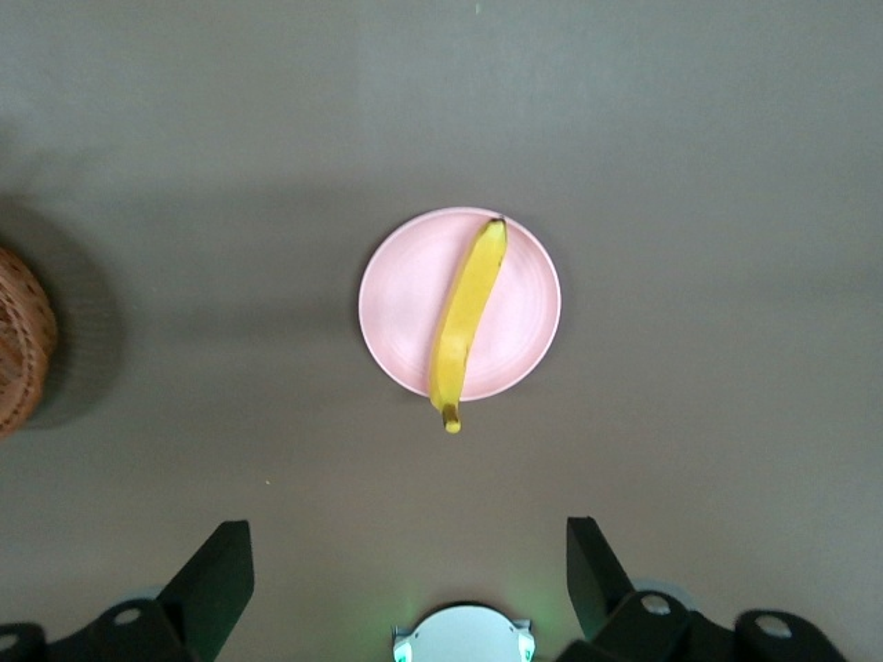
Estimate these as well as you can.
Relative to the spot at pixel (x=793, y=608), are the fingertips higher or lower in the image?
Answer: higher
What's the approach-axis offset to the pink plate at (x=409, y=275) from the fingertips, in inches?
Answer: approximately 14.6 in
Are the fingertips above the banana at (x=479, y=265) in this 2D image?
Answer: no
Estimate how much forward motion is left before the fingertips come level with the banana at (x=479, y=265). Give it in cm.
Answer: approximately 34.0 cm
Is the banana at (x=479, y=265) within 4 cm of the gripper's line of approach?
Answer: no
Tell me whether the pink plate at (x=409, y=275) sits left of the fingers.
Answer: yes
